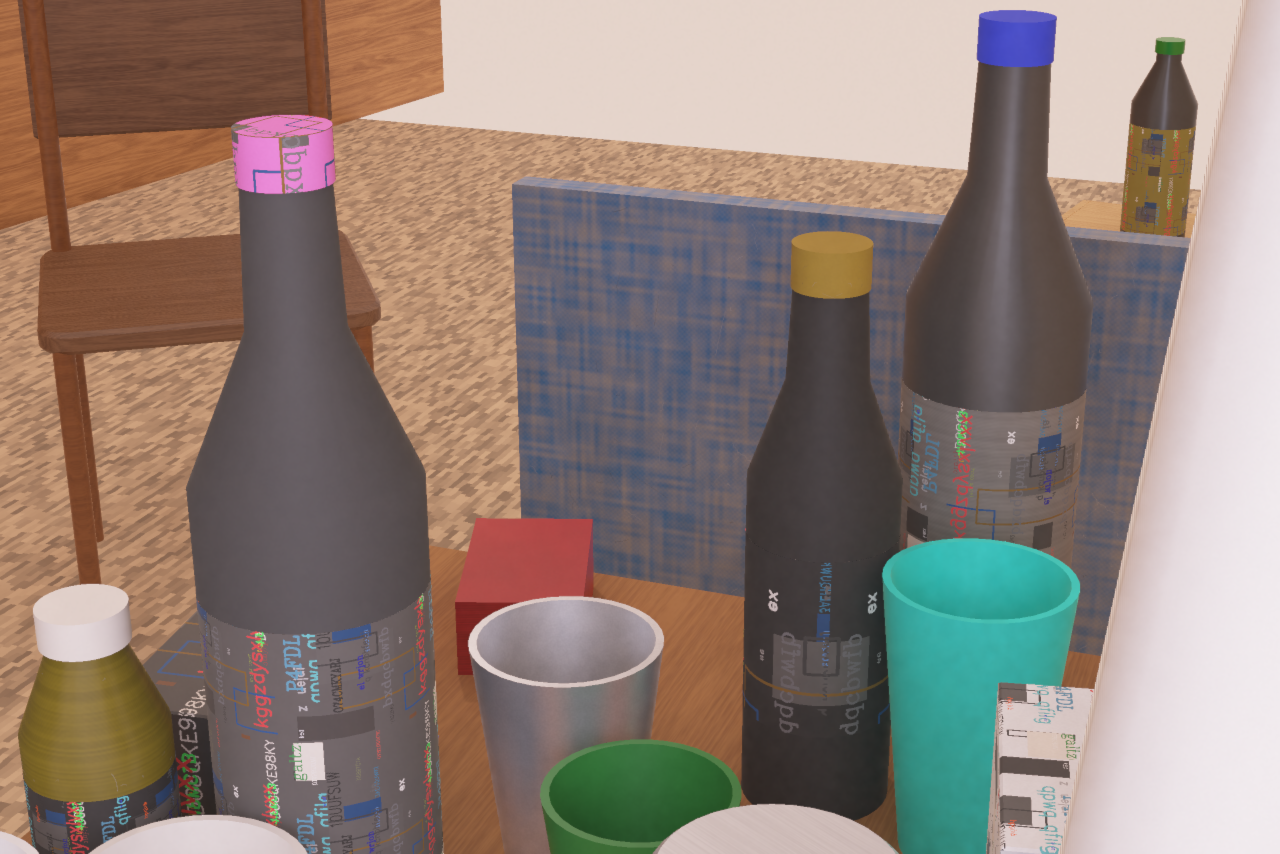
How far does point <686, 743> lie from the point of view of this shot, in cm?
That's 83.5 centimeters.
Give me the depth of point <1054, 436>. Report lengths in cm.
Estimated at 79.2 centimeters.
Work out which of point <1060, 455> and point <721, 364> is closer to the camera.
Point <1060, 455> is in front.
